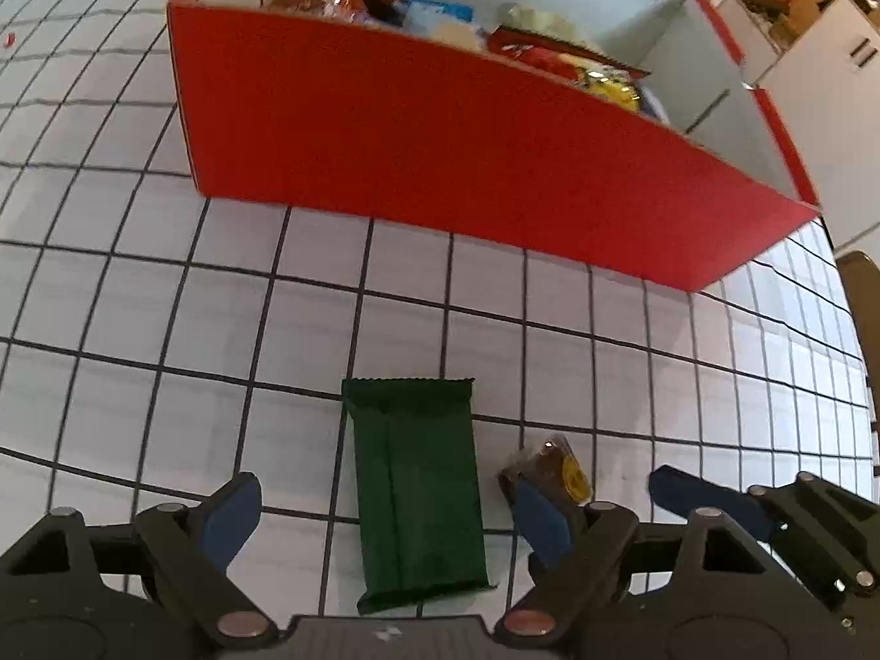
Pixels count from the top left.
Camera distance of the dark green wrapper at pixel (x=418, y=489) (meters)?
0.182 meters
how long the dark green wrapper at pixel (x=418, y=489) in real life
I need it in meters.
0.088 meters
